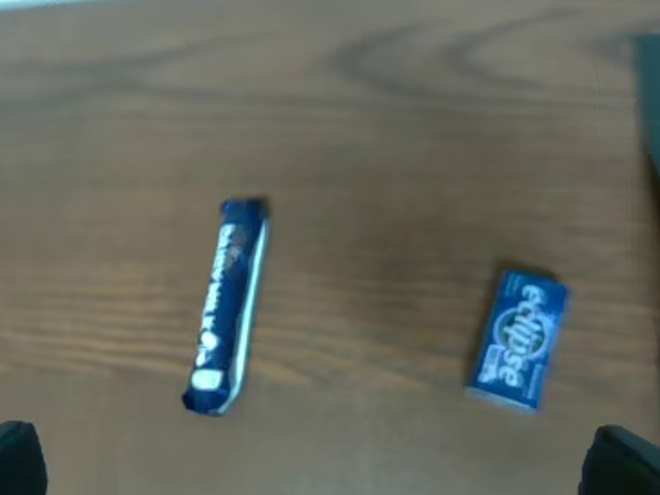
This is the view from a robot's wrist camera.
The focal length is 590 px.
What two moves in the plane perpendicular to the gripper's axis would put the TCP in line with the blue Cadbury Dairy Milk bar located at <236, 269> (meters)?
0.047 meters to the left and 0.112 meters down

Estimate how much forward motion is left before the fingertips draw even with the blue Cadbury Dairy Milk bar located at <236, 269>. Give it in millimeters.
275 millimeters

